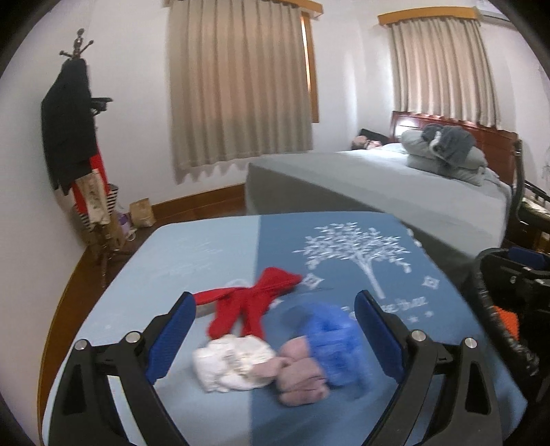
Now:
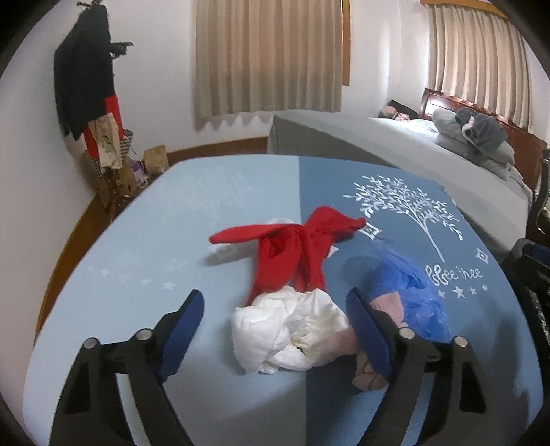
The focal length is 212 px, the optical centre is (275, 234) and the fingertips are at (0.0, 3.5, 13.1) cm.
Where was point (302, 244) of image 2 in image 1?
[244, 303]
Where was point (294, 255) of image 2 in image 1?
[234, 313]
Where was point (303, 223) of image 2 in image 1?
[253, 284]
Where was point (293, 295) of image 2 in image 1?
[230, 340]
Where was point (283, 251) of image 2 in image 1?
[228, 310]
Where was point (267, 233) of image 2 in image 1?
[223, 295]
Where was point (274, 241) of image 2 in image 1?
[227, 302]
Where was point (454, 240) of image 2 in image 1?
[399, 274]
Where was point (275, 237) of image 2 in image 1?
[228, 299]
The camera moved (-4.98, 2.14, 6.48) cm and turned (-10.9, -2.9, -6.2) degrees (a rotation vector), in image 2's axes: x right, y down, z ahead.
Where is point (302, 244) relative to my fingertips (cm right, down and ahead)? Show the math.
In image 1: (244, 303)
Lens distortion: small
Corrected for the turn = (244, 303) rotated by (10.9, 2.9, 6.2) degrees = (251, 257)
Parallax in x = 251 - 302 = -51 px
Pixels from centre = 251 - 275 = -24 px
Depth = (focal length * move right - pixels from centre * move ahead) / parallax = (212 * (-4.98) - (-24) * 6.48) / (-51) = (-1055.76 - (-155.52)) / (-51) = -900.24 / (-51) = 17.7 cm
Right of the camera = (x - centre x) * depth / focal length = (302 - 275) * 17.7 / 212 = 2.3 cm
Down from the camera = (y - centre y) * depth / focal length = (244 - 234) * 17.7 / 212 = 0.8 cm
Offset = (right, down, depth) - fingertips = (2.3, 0.8, 17.7) - (0.0, 3.5, 13.1) = (2.3, -2.7, 4.6) cm
Between the fingers? no
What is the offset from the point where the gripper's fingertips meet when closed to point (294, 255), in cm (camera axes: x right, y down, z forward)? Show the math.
In image 1: (234, 313)
Lens distortion: small
Corrected for the turn = (234, 313) rotated by (10.9, 2.9, 6.2) degrees = (241, 265)
Parallax in x = 241 - 294 = -53 px
Pixels from centre = 241 - 275 = -34 px
Depth = (focal length * move right - pixels from centre * move ahead) / parallax = (212 * (-4.98) - (-34) * 6.48) / (-53) = (-1055.76 - (-220.32)) / (-53) = -835.44 / (-53) = 15.8 cm
Right of the camera = (x - centre x) * depth / focal length = (294 - 275) * 15.8 / 212 = 1.4 cm
Down from the camera = (y - centre y) * depth / focal length = (255 - 234) * 15.8 / 212 = 1.6 cm
Offset = (right, down, depth) - fingertips = (1.4, 1.6, 15.8) - (0.0, 3.5, 13.1) = (1.4, -1.9, 2.7) cm
Between the fingers? no
